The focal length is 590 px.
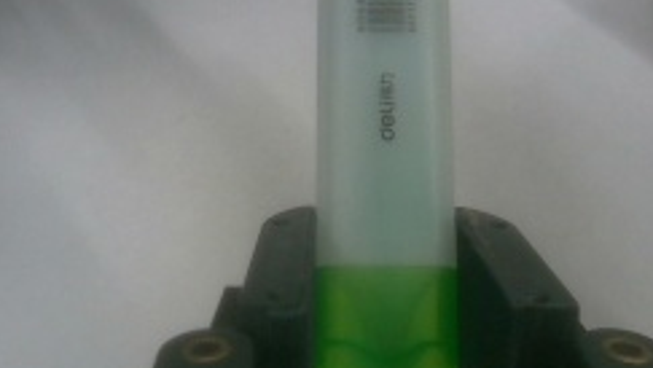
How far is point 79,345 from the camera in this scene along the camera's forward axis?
160mm

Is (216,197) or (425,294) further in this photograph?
(216,197)

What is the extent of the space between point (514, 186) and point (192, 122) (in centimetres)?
10.7

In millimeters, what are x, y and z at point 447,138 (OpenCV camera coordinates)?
(17, -7, 84)

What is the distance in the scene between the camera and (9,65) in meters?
0.217

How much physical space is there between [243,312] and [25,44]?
19.6 cm

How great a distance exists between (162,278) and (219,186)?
3.4 cm

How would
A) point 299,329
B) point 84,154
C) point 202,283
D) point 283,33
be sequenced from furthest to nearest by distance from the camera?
point 283,33
point 84,154
point 202,283
point 299,329

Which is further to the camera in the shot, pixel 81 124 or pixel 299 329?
pixel 81 124

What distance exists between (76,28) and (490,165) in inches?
6.34

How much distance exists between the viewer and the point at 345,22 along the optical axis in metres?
0.088

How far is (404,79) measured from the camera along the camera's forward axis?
3.33 inches

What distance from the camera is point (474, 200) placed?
0.177 metres

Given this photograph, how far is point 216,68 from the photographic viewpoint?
8.29 inches

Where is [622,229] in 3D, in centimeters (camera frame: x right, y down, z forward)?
(8.6, 1.3, 16.8)

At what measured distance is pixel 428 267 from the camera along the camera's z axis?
0.079m

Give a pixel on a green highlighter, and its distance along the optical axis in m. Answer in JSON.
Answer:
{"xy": [385, 162], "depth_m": 0.082}

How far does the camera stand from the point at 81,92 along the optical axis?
20.8 centimetres
